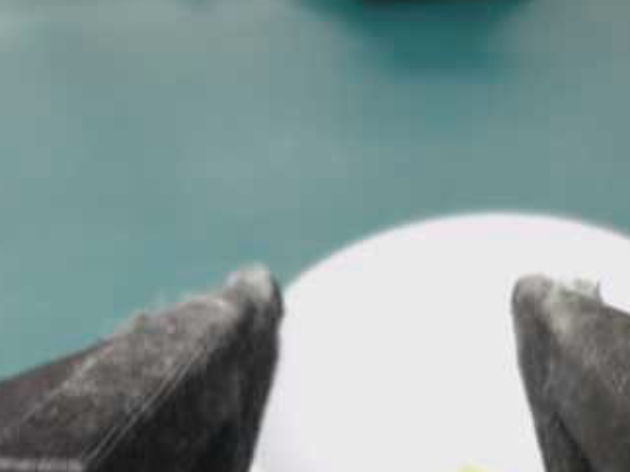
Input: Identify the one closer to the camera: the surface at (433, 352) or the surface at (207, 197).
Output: surface at (433, 352)
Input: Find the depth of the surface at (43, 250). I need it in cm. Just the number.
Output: 56.3
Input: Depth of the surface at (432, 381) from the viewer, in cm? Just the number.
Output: 43.6
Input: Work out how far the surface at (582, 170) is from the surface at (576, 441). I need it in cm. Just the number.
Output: 45.4
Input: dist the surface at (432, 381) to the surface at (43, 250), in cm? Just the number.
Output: 20.8
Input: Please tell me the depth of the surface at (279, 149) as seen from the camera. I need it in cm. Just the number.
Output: 60.0
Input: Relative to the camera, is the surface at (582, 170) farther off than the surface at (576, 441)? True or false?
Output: true
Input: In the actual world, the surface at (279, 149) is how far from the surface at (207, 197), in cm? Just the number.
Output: 4.5
